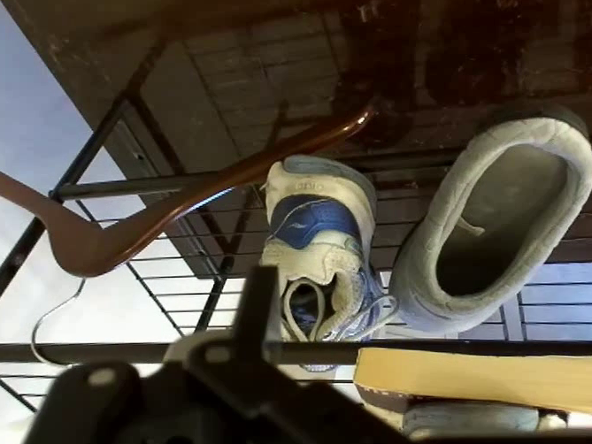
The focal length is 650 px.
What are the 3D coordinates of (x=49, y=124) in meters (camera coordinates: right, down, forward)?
(-0.388, -0.155, 1.046)

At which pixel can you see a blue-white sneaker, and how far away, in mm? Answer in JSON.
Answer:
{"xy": [318, 239], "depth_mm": 466}

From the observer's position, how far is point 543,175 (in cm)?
43.5

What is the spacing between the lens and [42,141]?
103.4cm

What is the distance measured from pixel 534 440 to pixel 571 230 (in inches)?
27.22

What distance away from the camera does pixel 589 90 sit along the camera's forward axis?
0.58 meters

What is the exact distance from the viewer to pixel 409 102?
0.64 meters

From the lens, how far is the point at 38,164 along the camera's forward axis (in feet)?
3.37

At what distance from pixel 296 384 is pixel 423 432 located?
0.25m

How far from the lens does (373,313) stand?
0.56 meters

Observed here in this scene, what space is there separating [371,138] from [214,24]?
0.20m

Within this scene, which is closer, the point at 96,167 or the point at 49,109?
the point at 96,167

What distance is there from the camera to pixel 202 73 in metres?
0.68

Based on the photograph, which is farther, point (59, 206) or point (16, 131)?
point (16, 131)

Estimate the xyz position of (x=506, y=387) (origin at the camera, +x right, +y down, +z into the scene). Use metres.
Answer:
(0.108, 0.085, 0.329)

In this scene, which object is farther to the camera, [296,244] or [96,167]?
[96,167]

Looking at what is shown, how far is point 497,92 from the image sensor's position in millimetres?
608

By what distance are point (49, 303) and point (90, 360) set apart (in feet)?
2.10

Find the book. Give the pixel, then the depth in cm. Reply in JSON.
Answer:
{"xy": [485, 380], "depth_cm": 33.4}
